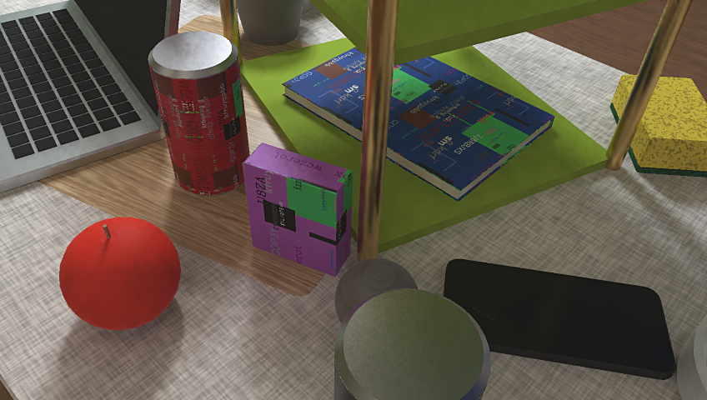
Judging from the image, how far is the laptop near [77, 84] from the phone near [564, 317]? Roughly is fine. roughly 504 mm
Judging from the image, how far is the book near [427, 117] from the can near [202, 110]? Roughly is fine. roughly 215 mm
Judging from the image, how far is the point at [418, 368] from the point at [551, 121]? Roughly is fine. roughly 374 mm
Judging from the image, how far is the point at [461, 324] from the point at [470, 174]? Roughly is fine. roughly 234 mm
